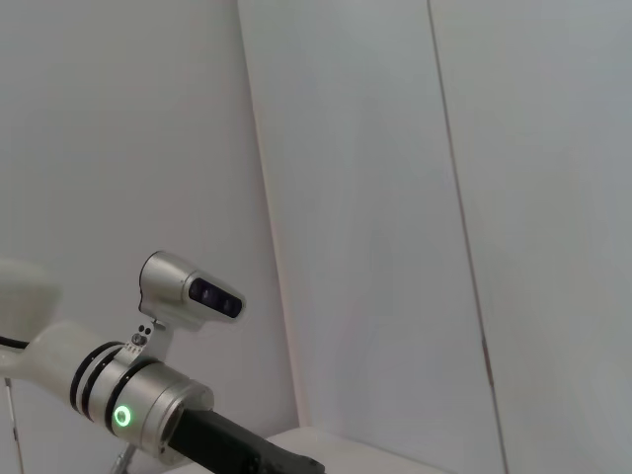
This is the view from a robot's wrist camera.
Query: Calculate the distance from the surface at <29, 127> to the surface at <147, 70>.
Result: Approximately 16.6 cm.
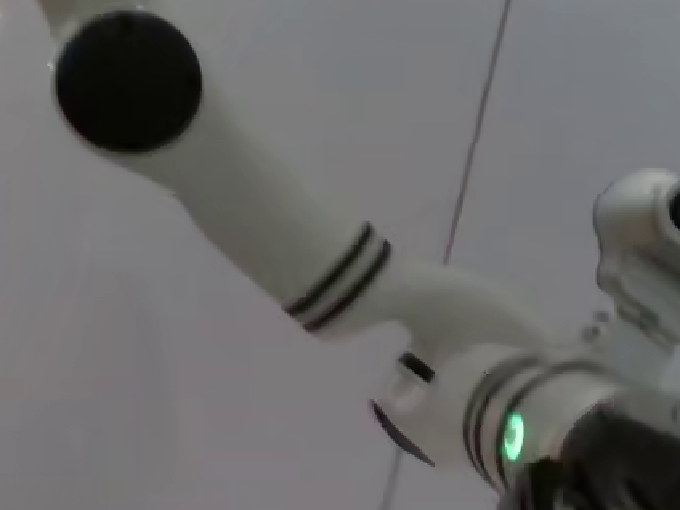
Query: Calculate the distance from the surface at <79, 77> to the surface at <108, 443>.
Result: Approximately 35.3 cm.
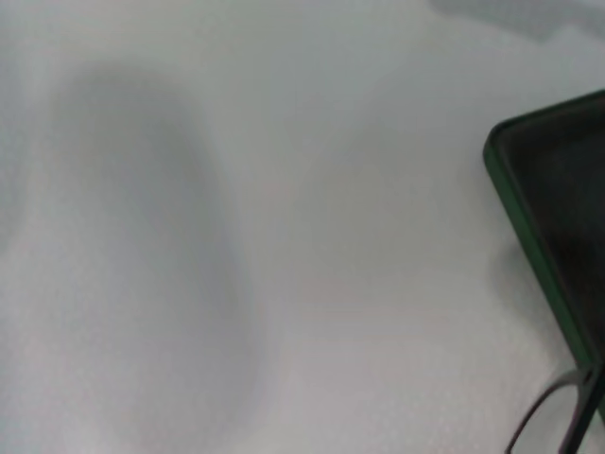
Query: Calculate the distance from the surface at <298, 78> to the surface at <212, 142>.
Result: Approximately 4.4 cm.
